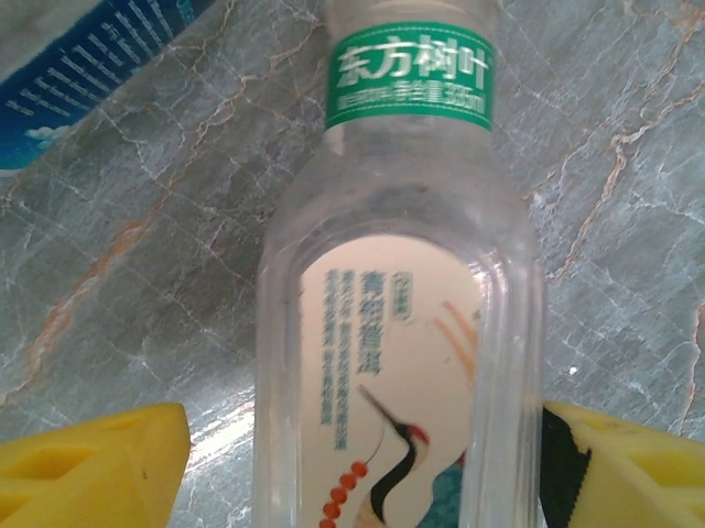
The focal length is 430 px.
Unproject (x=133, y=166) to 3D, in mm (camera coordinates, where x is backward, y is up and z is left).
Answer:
(-120, 28, 60)

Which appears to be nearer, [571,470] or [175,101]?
[571,470]

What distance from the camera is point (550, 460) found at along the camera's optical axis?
3.28 inches

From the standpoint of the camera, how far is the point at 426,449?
0.071m

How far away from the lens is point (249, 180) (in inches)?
4.97

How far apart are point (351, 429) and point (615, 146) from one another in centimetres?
13.3

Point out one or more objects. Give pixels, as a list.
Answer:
- clear bottle (396, 329)

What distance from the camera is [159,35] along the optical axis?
4.07 inches

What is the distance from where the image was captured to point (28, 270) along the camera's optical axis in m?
0.120

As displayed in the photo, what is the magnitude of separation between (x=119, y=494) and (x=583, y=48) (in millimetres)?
170

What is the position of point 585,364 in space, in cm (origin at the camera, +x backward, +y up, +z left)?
(-15.6, -3.6, -8.6)

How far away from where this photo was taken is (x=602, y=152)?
0.472 feet

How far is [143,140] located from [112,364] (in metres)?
0.066

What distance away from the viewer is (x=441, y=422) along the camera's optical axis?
71mm

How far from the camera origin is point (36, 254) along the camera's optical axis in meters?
0.120

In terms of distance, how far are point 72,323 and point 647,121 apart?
0.193 metres

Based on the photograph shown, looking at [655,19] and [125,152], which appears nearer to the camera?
[125,152]

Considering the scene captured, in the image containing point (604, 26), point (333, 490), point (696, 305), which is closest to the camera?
point (333, 490)
